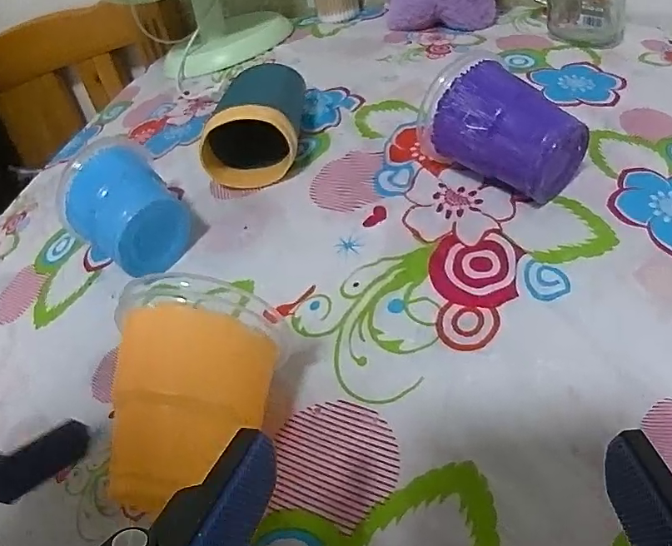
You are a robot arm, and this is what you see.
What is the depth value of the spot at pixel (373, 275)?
~10.6 inches

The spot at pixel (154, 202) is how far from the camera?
~11.3 inches

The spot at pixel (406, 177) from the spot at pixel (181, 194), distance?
~6.7 inches

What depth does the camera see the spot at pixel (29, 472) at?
~7.0 inches

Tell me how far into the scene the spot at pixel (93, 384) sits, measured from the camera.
~10.4 inches

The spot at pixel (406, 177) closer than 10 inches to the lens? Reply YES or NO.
NO

